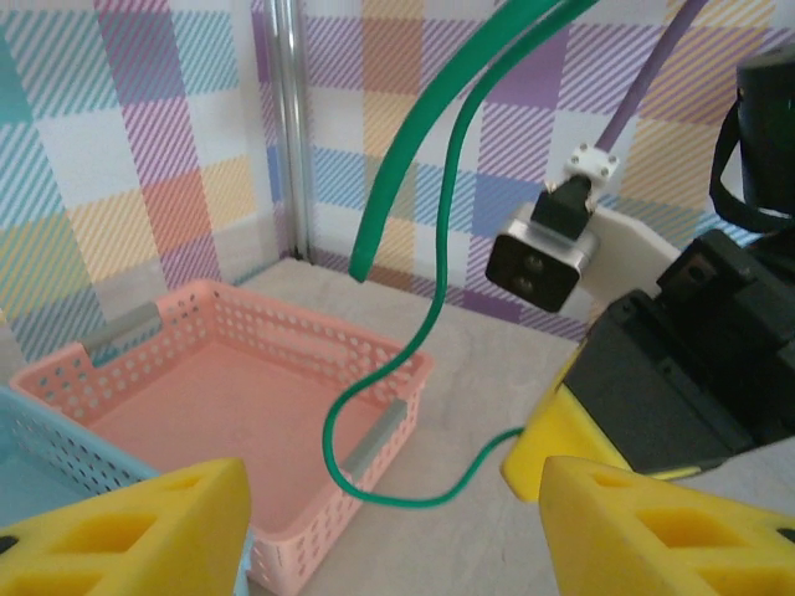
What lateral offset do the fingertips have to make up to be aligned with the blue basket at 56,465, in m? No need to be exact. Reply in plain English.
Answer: Measured sideways from the fingers, the position of the blue basket at 56,465 is 0.26 m to the left.
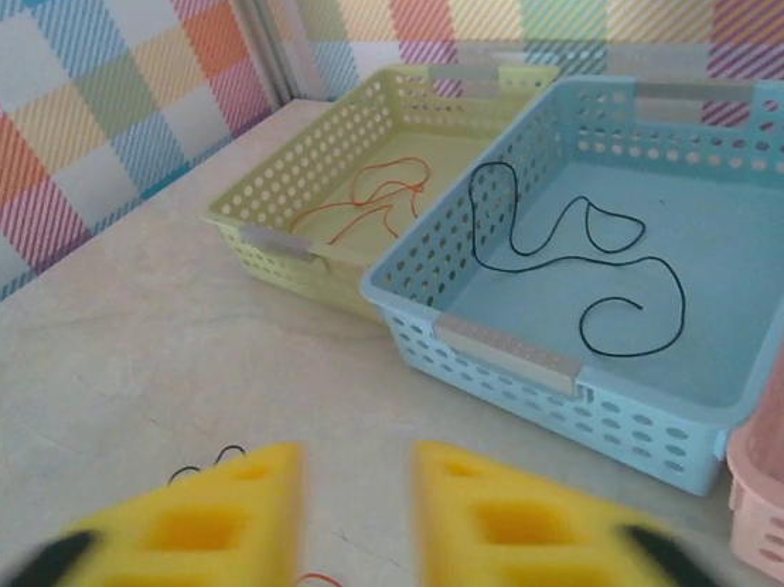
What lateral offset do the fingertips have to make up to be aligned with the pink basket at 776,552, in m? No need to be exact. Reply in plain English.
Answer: Measured sideways from the fingers, the position of the pink basket at 776,552 is 0.18 m to the right.
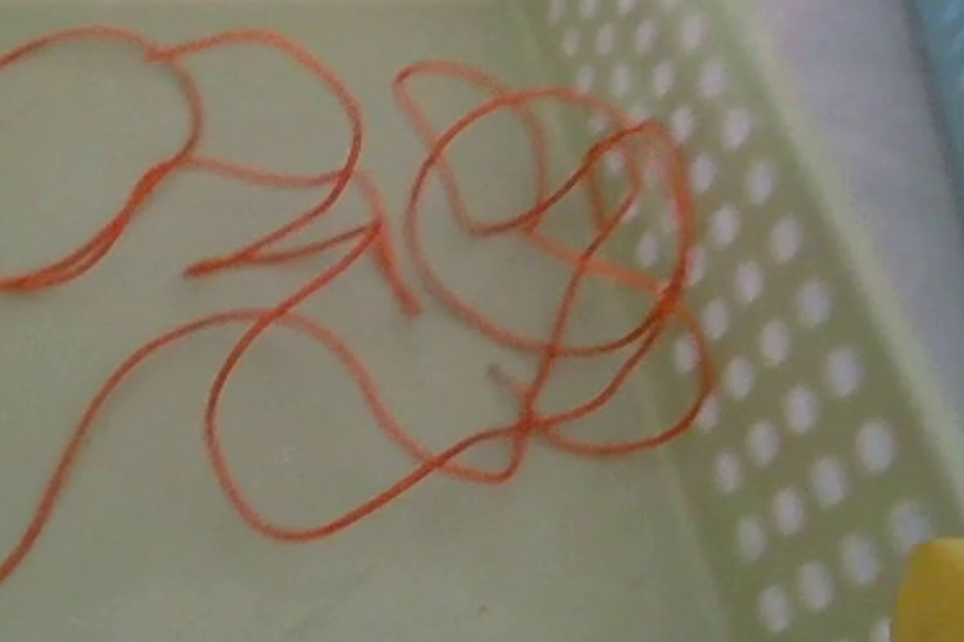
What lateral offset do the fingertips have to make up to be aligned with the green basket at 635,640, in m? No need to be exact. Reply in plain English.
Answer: Measured sideways from the fingers, the position of the green basket at 635,640 is 0.06 m to the right.
